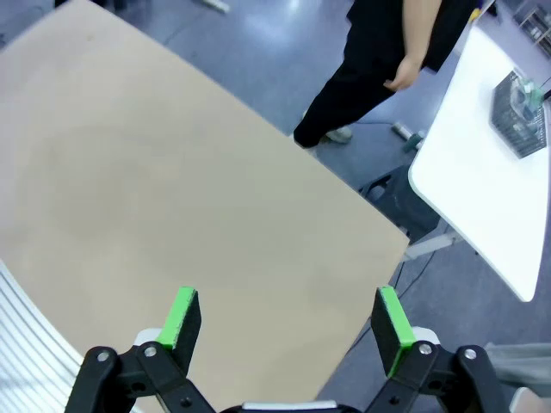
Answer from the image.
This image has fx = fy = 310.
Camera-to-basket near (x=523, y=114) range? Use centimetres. Roughly 81.9 cm
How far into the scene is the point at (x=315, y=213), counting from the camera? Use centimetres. Roughly 61.7 cm
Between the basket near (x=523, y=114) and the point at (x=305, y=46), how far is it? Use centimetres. Roughly 160.7 cm
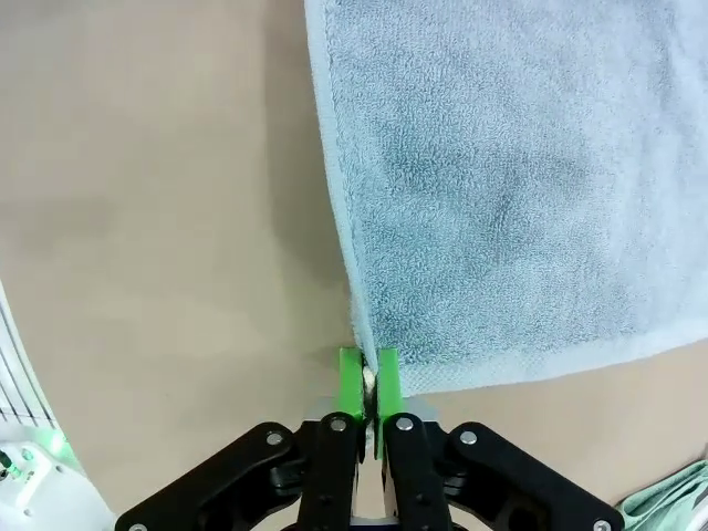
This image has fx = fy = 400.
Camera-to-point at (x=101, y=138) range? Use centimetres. Roughly 12.7 cm
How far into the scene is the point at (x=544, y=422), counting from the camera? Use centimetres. Roughly 20.5 cm
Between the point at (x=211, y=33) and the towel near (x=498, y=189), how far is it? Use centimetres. Roughly 12.4 cm
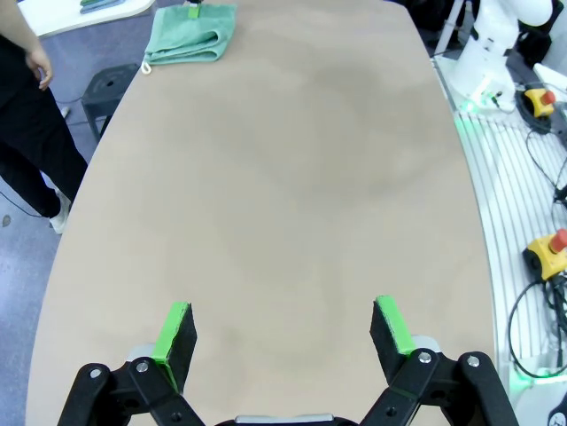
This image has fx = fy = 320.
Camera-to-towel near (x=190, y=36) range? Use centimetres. Roughly 55.7 cm
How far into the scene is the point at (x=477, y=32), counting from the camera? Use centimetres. Roughly 57.5 cm
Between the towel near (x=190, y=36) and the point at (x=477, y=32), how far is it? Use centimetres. Roughly 65.6 cm
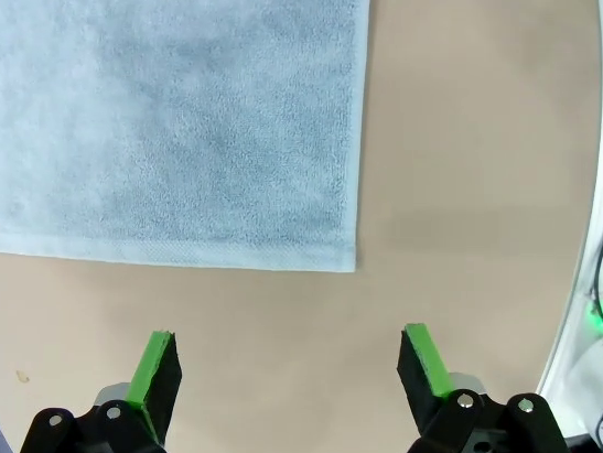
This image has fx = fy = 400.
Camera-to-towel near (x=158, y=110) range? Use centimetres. Roughly 23.7 cm
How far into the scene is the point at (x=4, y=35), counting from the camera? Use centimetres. Roughly 22.5 cm
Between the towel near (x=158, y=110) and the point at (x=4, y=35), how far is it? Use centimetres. Roughly 15.9 cm
